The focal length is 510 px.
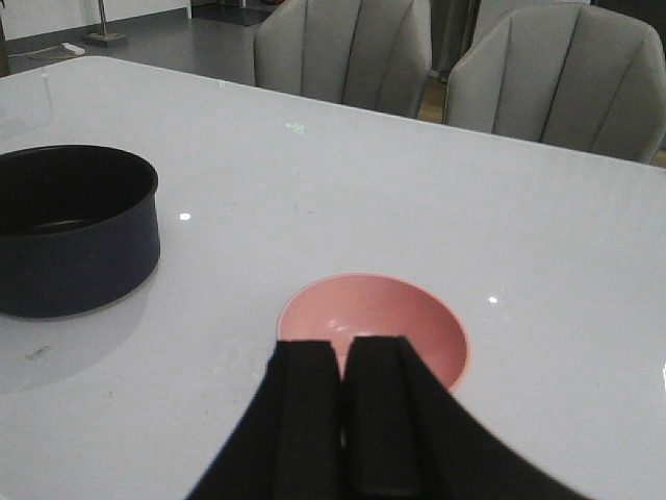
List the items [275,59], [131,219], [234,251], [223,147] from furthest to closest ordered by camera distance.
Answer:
[275,59]
[223,147]
[234,251]
[131,219]

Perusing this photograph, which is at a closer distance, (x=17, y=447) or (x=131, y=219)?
(x=17, y=447)

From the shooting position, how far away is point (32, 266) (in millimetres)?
382

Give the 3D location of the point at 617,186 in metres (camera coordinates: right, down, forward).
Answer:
(0.402, -0.071, 0.724)

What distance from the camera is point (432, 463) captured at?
0.077 meters

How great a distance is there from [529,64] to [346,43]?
474mm

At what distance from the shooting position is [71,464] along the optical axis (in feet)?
1.048

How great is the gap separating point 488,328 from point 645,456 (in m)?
0.143

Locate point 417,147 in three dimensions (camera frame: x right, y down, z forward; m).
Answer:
(0.135, -0.139, 0.793)

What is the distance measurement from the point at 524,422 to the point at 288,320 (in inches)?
7.26

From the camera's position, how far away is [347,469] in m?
0.088

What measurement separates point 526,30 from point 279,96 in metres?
0.632

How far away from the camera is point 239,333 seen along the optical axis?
0.424 m

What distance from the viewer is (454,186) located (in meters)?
0.686

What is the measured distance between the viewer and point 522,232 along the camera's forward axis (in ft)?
1.965

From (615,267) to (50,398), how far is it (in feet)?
1.774

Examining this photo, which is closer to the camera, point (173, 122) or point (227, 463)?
point (227, 463)

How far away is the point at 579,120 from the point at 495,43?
261 millimetres

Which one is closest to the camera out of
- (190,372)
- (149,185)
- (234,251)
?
(190,372)

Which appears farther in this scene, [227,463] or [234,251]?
[234,251]

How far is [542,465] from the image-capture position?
343 millimetres

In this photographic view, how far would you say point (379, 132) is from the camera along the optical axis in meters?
0.836

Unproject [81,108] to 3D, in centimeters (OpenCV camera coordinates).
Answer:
(-39.6, -20.5, 82.4)
